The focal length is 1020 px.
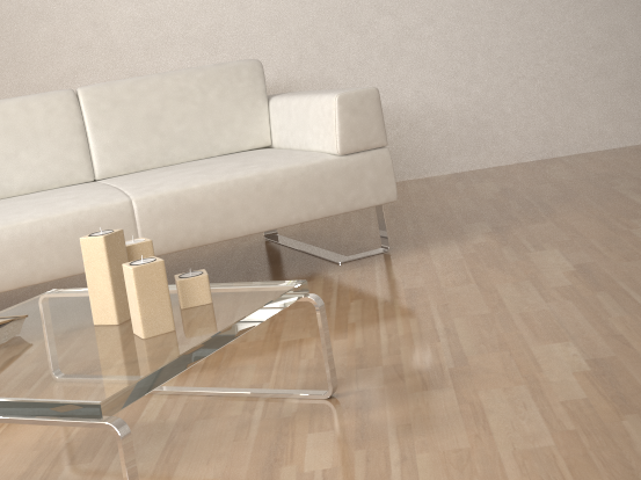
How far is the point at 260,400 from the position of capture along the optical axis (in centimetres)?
231

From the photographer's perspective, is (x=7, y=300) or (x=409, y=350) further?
(x=7, y=300)

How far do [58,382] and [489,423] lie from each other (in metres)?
0.79

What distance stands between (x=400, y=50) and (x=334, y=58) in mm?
336

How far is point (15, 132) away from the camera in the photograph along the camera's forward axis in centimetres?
354

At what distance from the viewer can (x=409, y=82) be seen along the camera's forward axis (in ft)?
16.7

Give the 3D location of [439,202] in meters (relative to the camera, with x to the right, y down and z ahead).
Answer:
(0.51, -0.16, 4.41)

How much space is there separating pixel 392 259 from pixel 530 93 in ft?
6.45

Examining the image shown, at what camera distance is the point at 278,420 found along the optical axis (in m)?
2.18

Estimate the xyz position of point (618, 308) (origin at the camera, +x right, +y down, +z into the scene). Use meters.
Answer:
(0.71, 0.16, 2.55)

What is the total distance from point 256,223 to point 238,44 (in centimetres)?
208

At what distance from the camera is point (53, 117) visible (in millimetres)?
3594

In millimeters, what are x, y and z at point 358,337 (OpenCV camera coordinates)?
(94, 239, 2654)

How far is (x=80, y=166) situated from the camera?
361cm

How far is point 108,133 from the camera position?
365 centimetres

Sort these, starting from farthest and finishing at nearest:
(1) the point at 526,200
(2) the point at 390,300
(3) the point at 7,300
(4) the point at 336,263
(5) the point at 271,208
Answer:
1. (1) the point at 526,200
2. (3) the point at 7,300
3. (4) the point at 336,263
4. (5) the point at 271,208
5. (2) the point at 390,300

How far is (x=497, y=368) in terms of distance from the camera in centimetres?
228

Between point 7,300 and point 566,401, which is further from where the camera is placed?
point 7,300

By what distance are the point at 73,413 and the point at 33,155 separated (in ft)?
6.77

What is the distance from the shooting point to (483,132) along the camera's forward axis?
16.8 feet

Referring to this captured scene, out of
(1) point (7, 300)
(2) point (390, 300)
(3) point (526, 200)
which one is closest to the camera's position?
(2) point (390, 300)

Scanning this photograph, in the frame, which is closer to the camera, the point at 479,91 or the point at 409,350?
the point at 409,350

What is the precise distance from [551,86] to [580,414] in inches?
132
